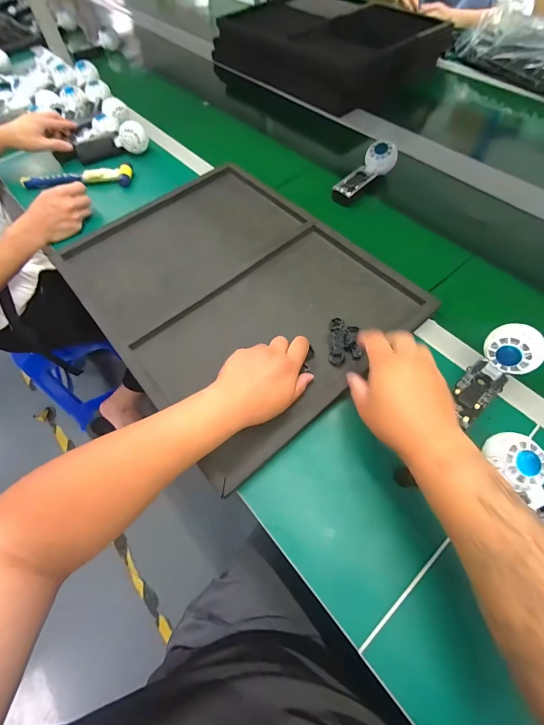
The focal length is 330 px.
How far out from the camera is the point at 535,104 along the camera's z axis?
0.867m

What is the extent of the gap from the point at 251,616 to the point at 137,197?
84.3 cm

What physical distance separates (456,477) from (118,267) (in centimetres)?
58.7

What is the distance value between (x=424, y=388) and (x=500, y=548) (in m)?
0.141

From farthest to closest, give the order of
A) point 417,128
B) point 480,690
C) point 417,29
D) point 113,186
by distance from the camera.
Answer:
point 417,128 → point 417,29 → point 113,186 → point 480,690

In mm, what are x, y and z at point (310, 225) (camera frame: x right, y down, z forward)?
(74, -261, 623)

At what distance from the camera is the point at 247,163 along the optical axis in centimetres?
119.9

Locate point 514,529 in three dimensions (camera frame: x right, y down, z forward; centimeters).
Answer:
(18.5, 12.7, 26.0)

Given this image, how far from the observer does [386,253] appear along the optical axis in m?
0.635

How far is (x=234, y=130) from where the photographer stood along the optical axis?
1138mm

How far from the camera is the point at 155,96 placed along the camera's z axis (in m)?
1.119

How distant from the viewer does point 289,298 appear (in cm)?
56.5

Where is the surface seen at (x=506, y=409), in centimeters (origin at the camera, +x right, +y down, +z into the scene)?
(31.6, 6.3, 45.2)

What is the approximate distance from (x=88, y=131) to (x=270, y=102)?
66.7 centimetres

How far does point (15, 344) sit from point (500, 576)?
97.5 cm

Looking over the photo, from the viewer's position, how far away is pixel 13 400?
1721 mm

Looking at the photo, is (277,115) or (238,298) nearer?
(238,298)

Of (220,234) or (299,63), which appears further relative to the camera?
(299,63)

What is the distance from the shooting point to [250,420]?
1.331ft

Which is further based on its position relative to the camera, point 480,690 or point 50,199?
point 50,199

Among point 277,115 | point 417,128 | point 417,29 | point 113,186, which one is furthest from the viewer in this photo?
point 417,128

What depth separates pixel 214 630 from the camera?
48.2cm

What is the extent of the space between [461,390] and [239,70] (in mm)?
1207
